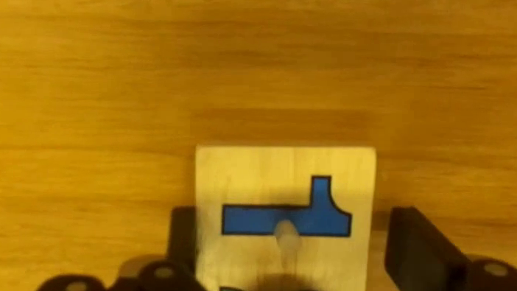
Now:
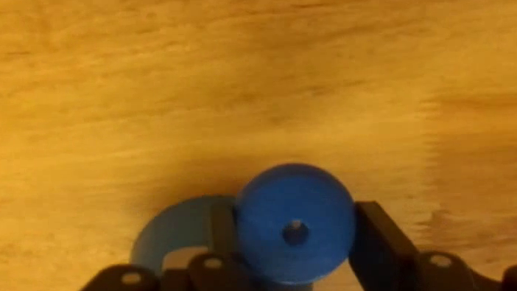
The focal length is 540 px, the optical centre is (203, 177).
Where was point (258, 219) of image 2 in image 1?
moved
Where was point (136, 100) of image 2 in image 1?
out of view
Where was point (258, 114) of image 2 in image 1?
out of view
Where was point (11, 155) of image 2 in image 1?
out of view
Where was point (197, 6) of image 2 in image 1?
out of view
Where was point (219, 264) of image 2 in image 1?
on the gripper
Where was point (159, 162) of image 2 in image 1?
out of view
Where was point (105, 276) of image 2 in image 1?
on the gripper
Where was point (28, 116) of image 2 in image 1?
out of view
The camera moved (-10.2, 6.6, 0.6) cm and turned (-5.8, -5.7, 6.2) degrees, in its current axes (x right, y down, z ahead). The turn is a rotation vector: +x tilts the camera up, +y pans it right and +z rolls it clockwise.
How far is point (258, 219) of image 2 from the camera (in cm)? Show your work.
Same point in image 1: it moved, so can't triangulate
Estimated depth ~ 16.5 cm
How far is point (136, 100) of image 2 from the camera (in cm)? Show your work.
Same point in image 1: out of view, so can't triangulate
Estimated depth ~ 20.2 cm
